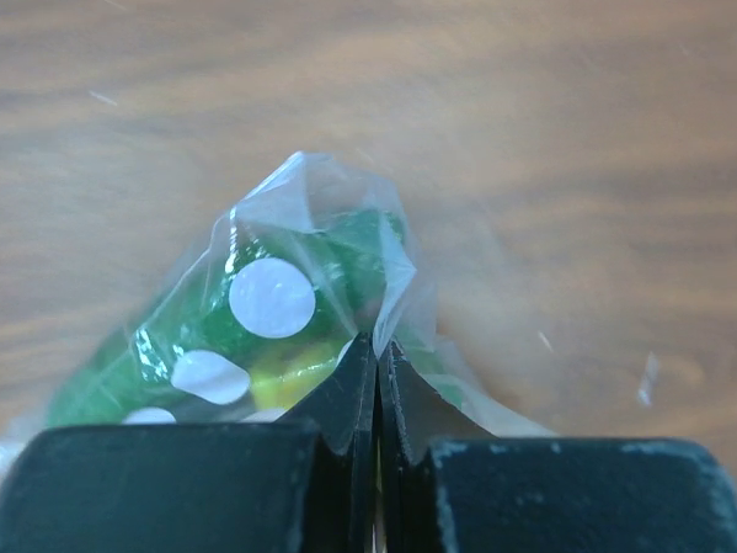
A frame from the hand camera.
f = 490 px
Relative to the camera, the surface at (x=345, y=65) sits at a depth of 0.207 m.
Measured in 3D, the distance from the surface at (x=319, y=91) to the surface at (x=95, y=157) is 0.099 m.
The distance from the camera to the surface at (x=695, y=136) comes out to 0.220 m.
